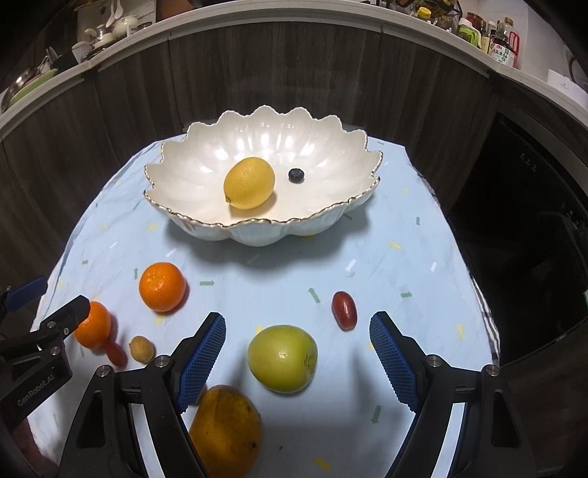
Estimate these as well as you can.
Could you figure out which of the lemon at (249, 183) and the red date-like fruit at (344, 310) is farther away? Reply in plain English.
Looks like the lemon.
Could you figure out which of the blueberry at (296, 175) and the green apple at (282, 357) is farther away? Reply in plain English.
Looks like the blueberry.
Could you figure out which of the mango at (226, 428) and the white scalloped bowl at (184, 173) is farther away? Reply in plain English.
Looks like the white scalloped bowl.
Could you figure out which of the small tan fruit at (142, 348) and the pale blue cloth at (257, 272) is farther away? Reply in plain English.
Looks like the pale blue cloth.
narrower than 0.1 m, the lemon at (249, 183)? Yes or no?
yes
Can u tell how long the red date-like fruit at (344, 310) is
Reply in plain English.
Maybe 0.034 m.
